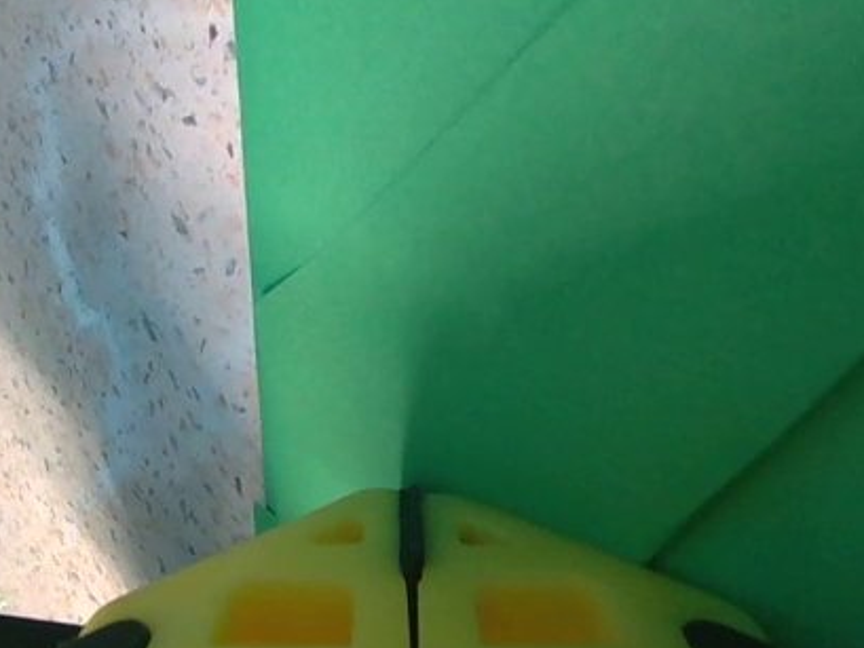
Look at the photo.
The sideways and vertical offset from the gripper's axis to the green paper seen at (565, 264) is 0.012 m right and 0.039 m up.
